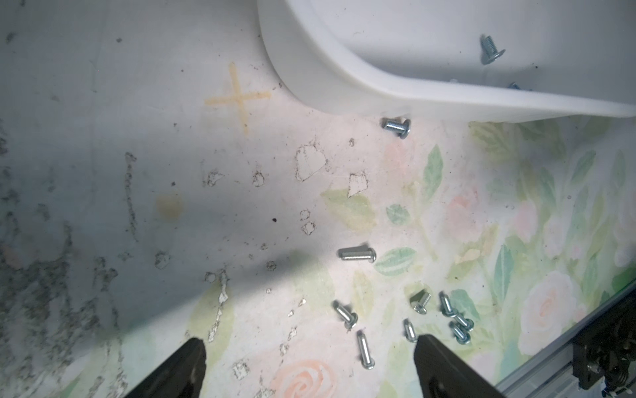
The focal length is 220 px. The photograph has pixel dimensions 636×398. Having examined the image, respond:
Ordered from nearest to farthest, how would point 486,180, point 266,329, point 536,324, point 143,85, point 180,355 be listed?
1. point 180,355
2. point 143,85
3. point 266,329
4. point 486,180
5. point 536,324

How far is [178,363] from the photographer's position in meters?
0.077

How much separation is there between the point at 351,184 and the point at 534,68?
181 millimetres

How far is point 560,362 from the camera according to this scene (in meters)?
0.263

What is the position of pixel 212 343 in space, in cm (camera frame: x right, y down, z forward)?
(-5.8, 7.2, 13.1)

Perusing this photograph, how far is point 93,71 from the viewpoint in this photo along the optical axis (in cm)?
9.8

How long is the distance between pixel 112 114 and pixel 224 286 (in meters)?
0.096

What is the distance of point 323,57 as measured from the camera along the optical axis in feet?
0.217

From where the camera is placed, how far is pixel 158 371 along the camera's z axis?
7.3cm

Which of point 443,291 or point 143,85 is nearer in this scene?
point 143,85

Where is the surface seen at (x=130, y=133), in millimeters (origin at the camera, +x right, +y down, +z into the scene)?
(-86, -35, 106)

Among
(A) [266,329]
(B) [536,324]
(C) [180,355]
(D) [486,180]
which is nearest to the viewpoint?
(C) [180,355]

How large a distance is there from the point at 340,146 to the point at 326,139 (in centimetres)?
1.0

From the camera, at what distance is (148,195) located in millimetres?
111

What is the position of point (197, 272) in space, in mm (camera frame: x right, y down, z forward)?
(-63, 32, 123)

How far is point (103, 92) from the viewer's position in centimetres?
10.0

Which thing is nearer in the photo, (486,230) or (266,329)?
(266,329)

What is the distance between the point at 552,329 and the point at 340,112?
13.16 inches

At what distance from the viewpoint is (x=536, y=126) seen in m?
0.196

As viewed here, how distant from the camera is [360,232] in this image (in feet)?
0.503

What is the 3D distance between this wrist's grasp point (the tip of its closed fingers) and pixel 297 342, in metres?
0.062

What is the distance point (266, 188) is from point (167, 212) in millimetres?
52

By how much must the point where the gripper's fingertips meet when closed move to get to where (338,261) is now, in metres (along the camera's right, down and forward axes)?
(0.018, -0.019, 0.055)

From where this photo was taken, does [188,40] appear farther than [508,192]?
No

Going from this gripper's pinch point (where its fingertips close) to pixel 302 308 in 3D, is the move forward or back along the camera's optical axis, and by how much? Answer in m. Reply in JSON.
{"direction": "forward", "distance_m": 0.052}

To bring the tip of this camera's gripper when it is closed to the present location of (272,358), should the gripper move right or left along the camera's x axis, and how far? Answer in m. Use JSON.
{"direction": "left", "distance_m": 0.026}

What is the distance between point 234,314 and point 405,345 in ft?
0.451
